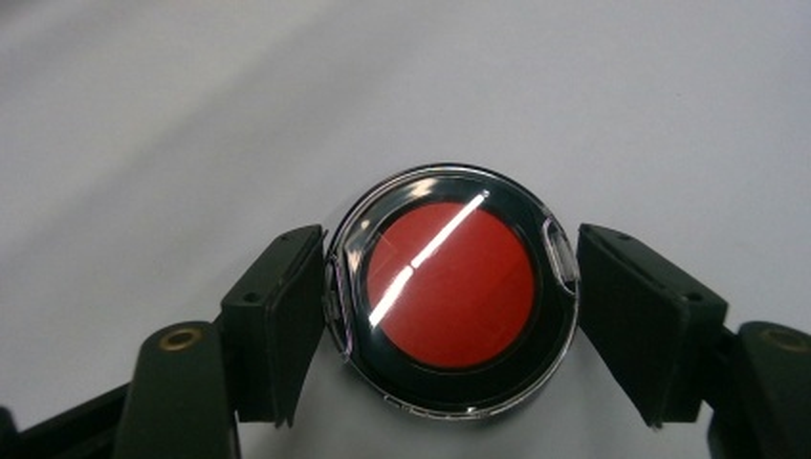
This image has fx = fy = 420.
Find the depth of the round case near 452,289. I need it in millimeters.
85
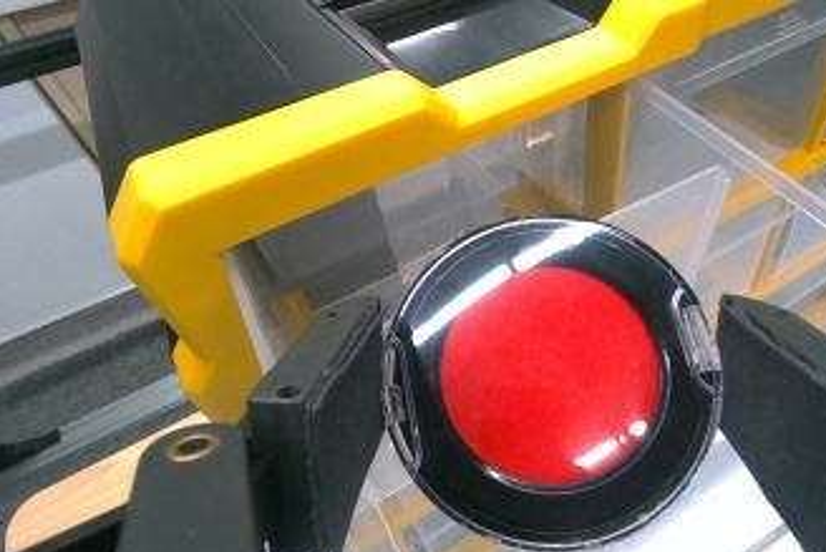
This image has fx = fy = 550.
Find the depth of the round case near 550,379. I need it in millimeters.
82
